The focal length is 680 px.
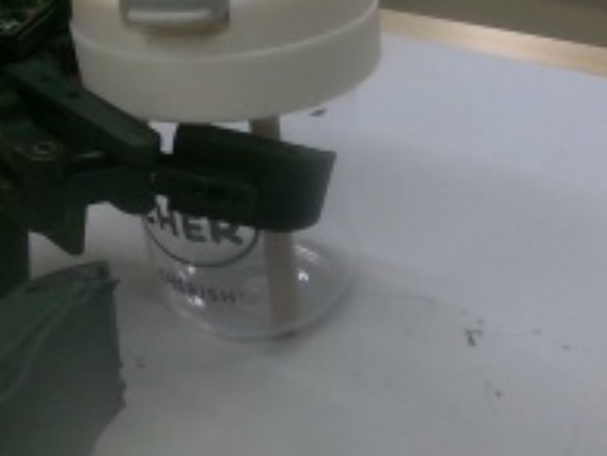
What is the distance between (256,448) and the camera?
7.48 inches

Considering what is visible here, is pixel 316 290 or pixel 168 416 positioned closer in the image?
pixel 168 416

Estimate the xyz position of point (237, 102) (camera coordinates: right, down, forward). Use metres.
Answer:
(-0.016, -0.030, 0.167)

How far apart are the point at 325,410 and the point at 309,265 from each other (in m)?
0.070

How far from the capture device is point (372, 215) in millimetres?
281

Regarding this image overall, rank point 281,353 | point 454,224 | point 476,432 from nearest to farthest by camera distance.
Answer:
point 476,432
point 281,353
point 454,224

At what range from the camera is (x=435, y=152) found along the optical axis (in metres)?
0.319

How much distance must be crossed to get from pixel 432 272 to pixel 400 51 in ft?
0.726

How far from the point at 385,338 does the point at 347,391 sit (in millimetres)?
26

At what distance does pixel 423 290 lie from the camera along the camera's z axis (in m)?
0.239

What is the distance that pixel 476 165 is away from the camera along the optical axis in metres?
0.307

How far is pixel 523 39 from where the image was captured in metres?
0.496

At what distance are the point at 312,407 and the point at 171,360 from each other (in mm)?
51

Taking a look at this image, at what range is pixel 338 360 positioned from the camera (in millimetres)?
215

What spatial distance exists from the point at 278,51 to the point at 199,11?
2.0cm

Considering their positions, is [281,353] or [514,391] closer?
[514,391]

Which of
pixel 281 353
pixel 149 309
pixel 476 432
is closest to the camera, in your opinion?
pixel 476 432

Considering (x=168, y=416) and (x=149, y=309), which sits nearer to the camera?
(x=168, y=416)

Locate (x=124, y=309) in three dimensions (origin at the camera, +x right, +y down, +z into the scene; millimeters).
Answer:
(-63, 29, 246)

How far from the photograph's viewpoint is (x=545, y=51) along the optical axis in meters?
0.470

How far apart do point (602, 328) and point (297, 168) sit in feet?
0.394

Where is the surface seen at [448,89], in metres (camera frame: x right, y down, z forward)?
(0.080, -0.076, 0.376)

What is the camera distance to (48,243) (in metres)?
0.282
